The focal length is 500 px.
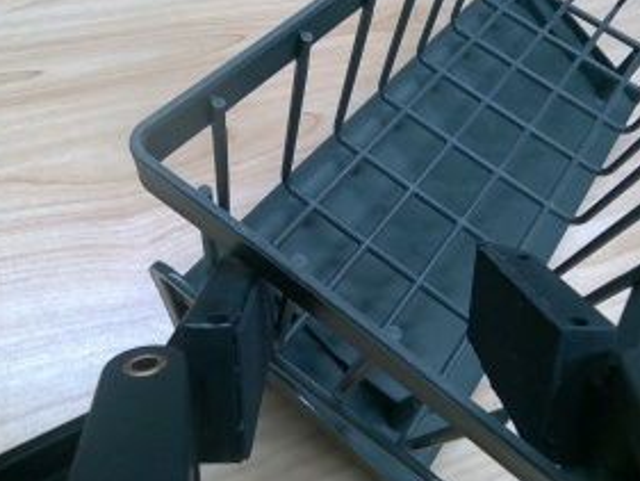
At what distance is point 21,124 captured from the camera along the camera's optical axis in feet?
0.713

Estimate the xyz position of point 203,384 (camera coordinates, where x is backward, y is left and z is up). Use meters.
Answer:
(-0.074, 0.017, -0.022)

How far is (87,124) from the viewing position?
0.724 feet

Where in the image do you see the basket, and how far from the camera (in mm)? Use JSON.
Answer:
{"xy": [479, 185], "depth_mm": 208}

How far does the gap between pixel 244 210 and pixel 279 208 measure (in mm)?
24

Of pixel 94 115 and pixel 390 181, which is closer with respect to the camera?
pixel 390 181

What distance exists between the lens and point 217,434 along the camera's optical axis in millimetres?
75

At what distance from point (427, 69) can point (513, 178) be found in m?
0.072

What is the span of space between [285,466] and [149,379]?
0.365 ft

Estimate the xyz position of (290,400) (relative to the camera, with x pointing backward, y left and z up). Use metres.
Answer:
(-0.158, 0.010, -0.052)

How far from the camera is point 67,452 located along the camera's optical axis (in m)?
0.065

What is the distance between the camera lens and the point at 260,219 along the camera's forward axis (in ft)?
0.613

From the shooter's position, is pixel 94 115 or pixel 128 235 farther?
pixel 94 115

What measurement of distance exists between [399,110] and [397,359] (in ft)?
0.539

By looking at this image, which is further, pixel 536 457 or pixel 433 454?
pixel 433 454

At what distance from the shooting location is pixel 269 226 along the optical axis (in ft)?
0.608

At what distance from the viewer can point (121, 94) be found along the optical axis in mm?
232

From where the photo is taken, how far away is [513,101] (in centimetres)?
23.8
